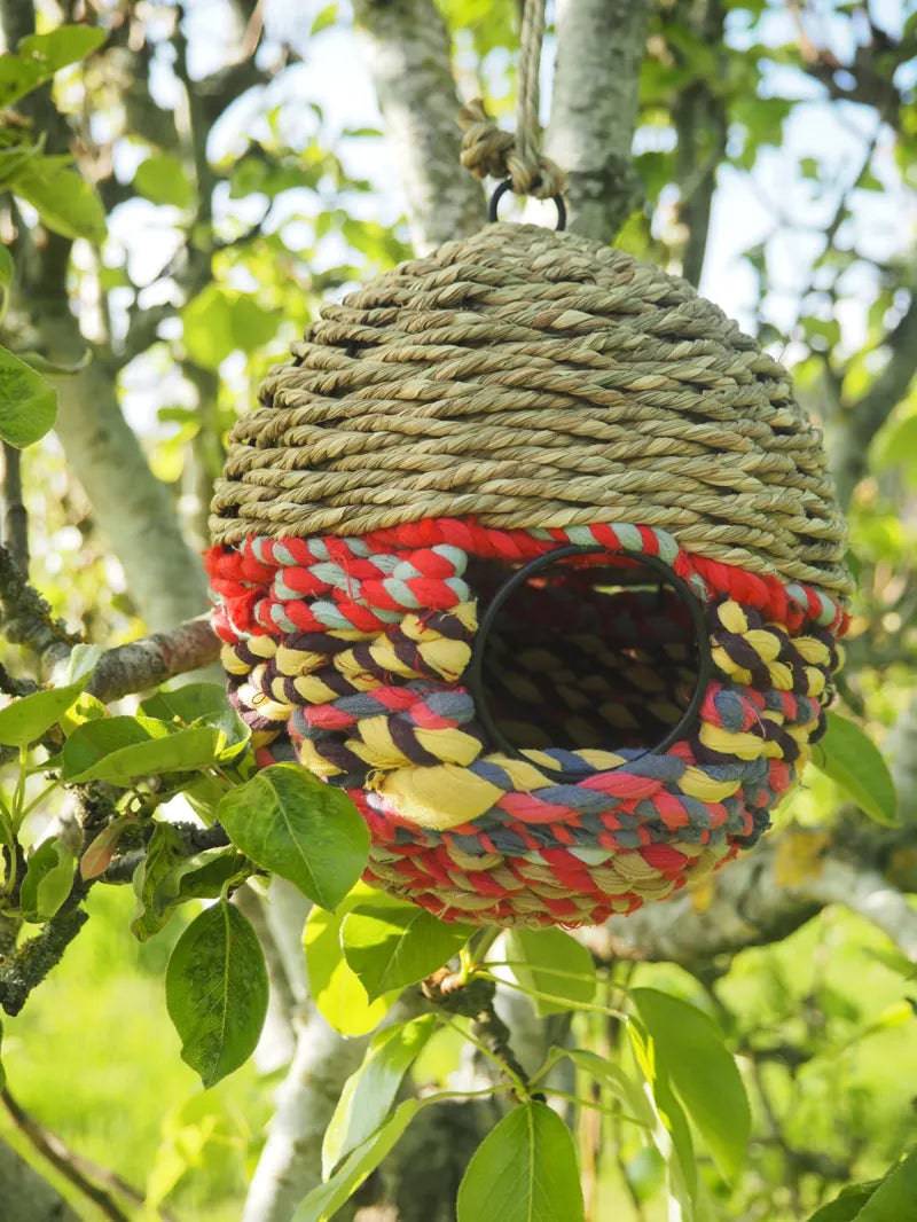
At its longest, the rope knot located at <506, 155> measures roughly 0.036 meters.
The photo places the rope knot located at <506, 155> at a depth of 0.584 meters.
Edge to edge, the black metal ring located at <547, 563> spans 0.059 meters.
